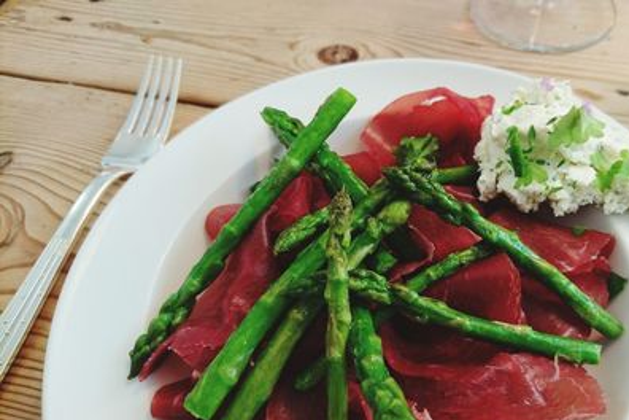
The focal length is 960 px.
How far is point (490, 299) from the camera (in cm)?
35.8
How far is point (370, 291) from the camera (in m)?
0.342
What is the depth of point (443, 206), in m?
0.365
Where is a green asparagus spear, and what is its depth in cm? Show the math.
Pixel: (240, 226)
Opposite edges: (129, 376), (348, 93)
Size in the image = √((348 - 129)² + (376 - 93)²) = 358 px
True size ≈ 13.7 cm
Depth = focal length · true size / size in the image = 960 · 13.7 / 358 = 36.7 cm
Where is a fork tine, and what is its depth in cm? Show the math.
Pixel: (170, 101)
Opposite edges: (162, 140), (181, 59)
Size in the image = √((181 - 162)² + (140 - 59)²) = 83 px
True size ≈ 4.1 cm
Depth = focal length · true size / size in the image = 960 · 4.1 / 83 = 47.4 cm
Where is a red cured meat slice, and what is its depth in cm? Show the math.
Pixel: (237, 277)
Opposite edges: (142, 379), (308, 175)
Size in the image = √((308 - 142)² + (379 - 175)²) = 263 px
True size ≈ 9.9 cm
Depth = focal length · true size / size in the image = 960 · 9.9 / 263 = 36.1 cm
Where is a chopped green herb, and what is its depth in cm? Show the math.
Pixel: (523, 158)
Opposite edges: (513, 126), (531, 182)
Size in the image = √((531 - 513)² + (182 - 126)²) = 59 px
True size ≈ 2.3 cm
Depth = focal length · true size / size in the image = 960 · 2.3 / 59 = 37.4 cm
